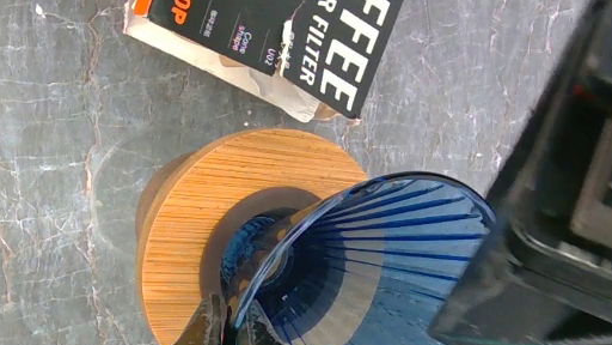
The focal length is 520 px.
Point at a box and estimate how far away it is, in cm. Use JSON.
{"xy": [277, 23], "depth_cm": 26.1}
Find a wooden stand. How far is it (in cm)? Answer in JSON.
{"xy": [264, 170], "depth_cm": 17.9}
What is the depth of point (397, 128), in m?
0.38
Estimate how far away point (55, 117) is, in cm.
28.2
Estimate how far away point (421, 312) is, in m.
0.18
